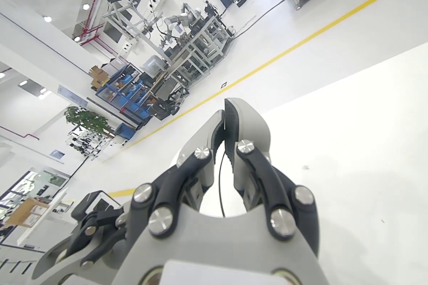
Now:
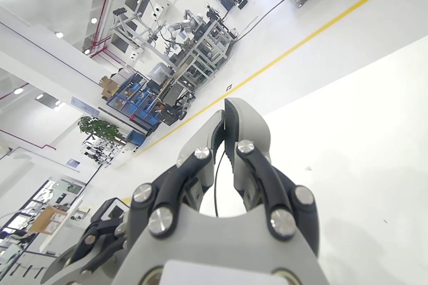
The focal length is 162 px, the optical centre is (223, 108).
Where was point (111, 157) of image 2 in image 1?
[98, 150]
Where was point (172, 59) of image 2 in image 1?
[167, 52]
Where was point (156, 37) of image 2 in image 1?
[151, 29]
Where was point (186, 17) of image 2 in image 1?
[183, 11]
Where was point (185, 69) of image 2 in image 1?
[180, 64]
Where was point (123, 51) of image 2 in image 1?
[116, 41]
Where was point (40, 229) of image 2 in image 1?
[18, 222]
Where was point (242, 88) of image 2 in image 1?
[237, 86]
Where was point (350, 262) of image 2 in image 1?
[348, 262]
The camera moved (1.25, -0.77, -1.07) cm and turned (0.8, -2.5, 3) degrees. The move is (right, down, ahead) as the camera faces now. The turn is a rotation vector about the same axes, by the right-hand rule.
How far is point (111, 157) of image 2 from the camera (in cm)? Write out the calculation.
Same point in image 1: (98, 150)
Lens distortion: small
Without the rotation = (98, 150) rotated by (-0.8, 2.5, -3) degrees = (111, 157)
Shift in x = 111 − 111 = 0 px, too small to triangulate
Estimated depth ≈ 624.8 cm
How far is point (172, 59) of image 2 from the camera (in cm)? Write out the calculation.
Same point in image 1: (167, 52)
Lens distortion: small
Without the rotation = (167, 52) rotated by (-0.8, 2.5, -3) degrees = (172, 58)
Shift in y = 58 − 59 = -1 px, too small to triangulate
Estimated depth ≈ 452.3 cm
